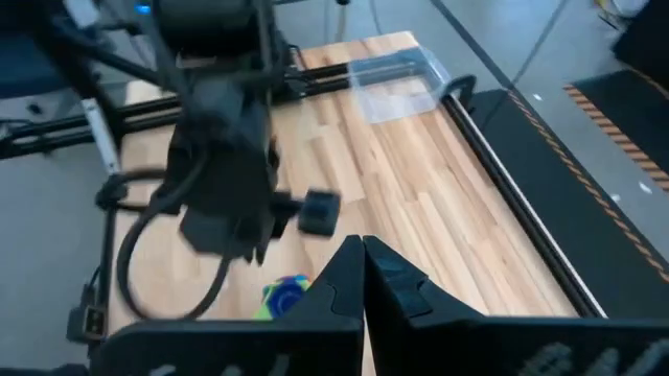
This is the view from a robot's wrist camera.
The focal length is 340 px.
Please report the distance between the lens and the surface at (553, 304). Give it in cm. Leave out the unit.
54.1
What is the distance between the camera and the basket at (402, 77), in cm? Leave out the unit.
85.2
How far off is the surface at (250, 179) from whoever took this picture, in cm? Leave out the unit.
22.3
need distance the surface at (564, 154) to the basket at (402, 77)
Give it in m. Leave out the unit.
1.504
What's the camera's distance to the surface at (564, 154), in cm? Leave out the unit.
186.1
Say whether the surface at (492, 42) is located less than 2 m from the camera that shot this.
no
